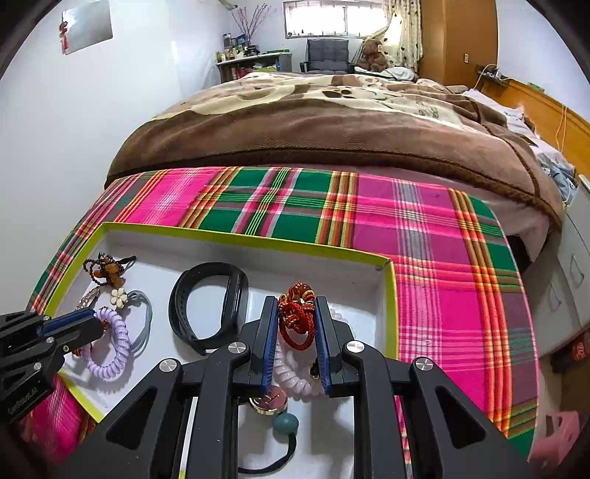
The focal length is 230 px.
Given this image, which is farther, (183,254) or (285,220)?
(285,220)

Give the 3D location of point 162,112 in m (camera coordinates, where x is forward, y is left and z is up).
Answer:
(0.700, 0.537, 0.554)

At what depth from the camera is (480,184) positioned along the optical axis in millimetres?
412

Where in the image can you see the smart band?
(207, 306)

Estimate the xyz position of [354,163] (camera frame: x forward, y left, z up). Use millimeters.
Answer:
(489, -143, 195)

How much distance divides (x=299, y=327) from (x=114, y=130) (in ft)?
5.577

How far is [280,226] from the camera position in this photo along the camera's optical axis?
19.9 cm

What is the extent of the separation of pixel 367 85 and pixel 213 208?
3.711ft

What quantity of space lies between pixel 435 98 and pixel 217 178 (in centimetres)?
113.0

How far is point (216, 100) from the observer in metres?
0.678

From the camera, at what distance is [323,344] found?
8.3cm

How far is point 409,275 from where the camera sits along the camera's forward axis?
0.157m

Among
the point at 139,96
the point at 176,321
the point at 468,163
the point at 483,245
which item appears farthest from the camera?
the point at 139,96

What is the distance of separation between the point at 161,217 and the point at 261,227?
128 millimetres

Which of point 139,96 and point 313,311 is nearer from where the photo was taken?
point 313,311

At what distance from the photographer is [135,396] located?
47 millimetres

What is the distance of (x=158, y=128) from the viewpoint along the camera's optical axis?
1.925ft

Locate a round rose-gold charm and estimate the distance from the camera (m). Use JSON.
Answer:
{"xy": [269, 402], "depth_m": 0.100}

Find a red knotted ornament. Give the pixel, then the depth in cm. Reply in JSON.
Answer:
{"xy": [297, 317], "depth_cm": 11.5}

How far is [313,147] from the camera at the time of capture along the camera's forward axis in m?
0.503

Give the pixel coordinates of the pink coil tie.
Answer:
[295, 376]

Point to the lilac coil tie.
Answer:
[111,350]
